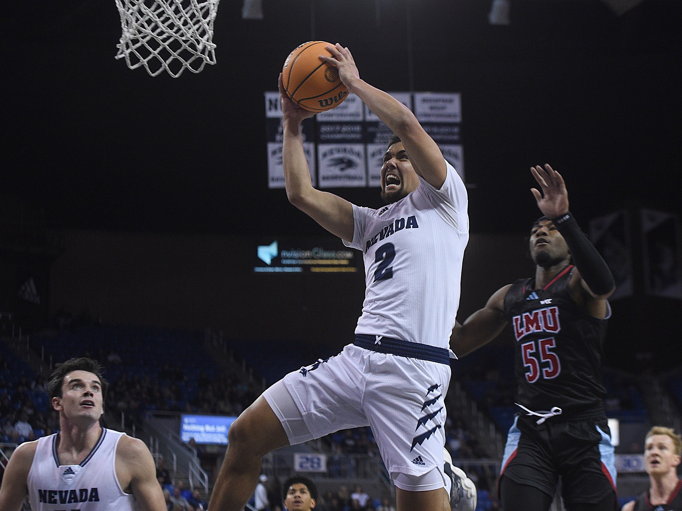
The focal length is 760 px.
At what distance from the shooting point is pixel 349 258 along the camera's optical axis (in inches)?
869

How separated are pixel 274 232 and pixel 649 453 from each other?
1735 centimetres

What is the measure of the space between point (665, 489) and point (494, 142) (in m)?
15.1

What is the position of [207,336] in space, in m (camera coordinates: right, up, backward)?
(-3.95, -2.39, -22.45)

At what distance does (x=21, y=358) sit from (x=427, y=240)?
1661 cm

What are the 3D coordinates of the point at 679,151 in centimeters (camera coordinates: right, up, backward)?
(893, 275, -1988)

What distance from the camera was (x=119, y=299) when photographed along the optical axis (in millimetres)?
22231

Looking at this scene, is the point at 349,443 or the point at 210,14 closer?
the point at 210,14

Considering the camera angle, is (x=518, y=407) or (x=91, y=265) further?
(x=91, y=265)

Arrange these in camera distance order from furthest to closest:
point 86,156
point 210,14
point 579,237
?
point 86,156 → point 210,14 → point 579,237

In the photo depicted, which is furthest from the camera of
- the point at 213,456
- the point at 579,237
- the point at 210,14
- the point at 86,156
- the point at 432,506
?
the point at 86,156

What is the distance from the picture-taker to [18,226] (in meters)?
19.6

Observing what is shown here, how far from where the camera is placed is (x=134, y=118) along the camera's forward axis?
61.9ft

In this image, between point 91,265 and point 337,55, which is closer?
point 337,55

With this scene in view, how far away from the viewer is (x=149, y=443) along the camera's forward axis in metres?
15.8

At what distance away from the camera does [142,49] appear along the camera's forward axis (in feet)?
49.6

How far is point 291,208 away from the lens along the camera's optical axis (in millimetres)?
21256

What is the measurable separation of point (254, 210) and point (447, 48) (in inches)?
276

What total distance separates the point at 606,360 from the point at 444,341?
2071cm

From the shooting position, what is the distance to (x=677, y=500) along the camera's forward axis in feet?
17.3

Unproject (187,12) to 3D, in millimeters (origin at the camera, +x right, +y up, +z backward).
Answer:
(-1029, 1632, -5075)

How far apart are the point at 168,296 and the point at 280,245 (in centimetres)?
386

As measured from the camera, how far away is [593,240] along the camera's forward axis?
70.0 ft
